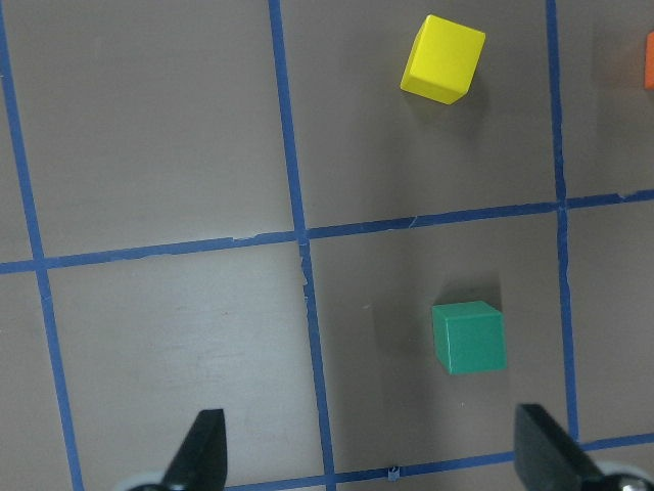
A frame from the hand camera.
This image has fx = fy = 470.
Estimate how much forward motion is left before the fingertips draw even with the green block seen at [468, 329].
roughly 23.3 centimeters
How big a vertical shift, in the gripper's frame, aims the gripper at the yellow block seen at [444, 58]?
up 18.1 centimeters
How big is the sideways gap from the hand to the green block seen at [468, 329], and which way?
right 10.1 centimeters
